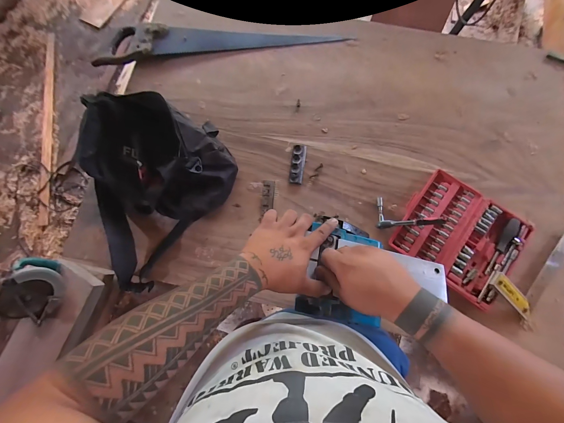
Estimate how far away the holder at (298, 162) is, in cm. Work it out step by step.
Edge pixels: (300, 144), (294, 184)
True size ≈ 10.3 cm
Apparent size = √((300 − 294)² + (184 − 144)²) = 40 px
Focal length ≈ 250 px
Depth = focal length × true size / apparent size = 250 × 10.3 / 40 = 64.4 cm
